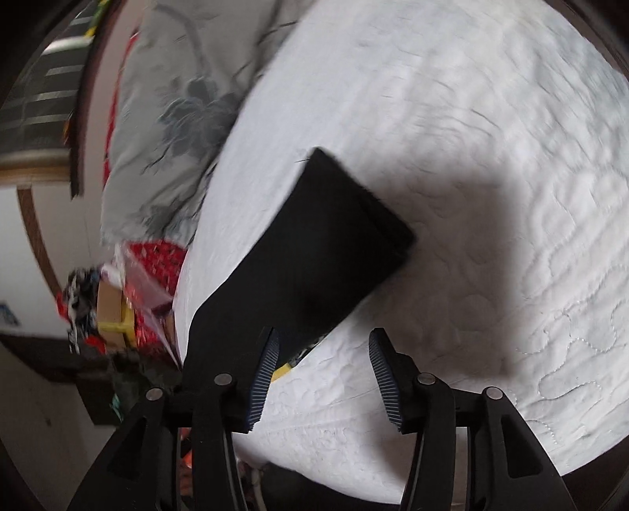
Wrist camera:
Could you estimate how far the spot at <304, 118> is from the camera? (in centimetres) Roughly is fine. 19 centimetres
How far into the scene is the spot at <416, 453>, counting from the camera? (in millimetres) 47 millimetres
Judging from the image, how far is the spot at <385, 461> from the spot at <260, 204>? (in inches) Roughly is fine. 10 inches
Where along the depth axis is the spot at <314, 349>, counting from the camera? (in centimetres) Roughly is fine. 18 centimetres
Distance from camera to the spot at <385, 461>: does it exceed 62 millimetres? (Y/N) Y
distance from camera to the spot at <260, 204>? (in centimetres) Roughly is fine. 24 centimetres
